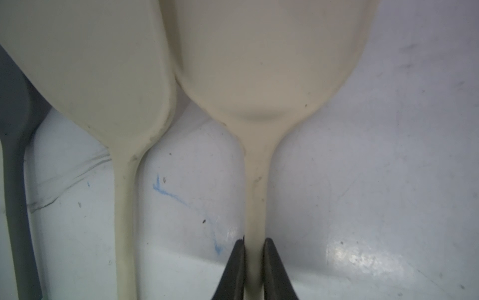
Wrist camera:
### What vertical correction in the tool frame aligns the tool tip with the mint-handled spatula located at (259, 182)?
34 mm up

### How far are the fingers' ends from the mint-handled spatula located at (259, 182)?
36 mm

